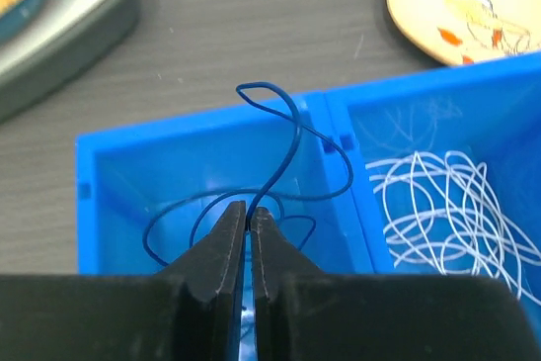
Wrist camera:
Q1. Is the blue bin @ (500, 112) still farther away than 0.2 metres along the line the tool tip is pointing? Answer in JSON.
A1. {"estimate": false}

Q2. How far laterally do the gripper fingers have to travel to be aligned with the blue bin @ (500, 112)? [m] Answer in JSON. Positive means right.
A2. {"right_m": 0.176}

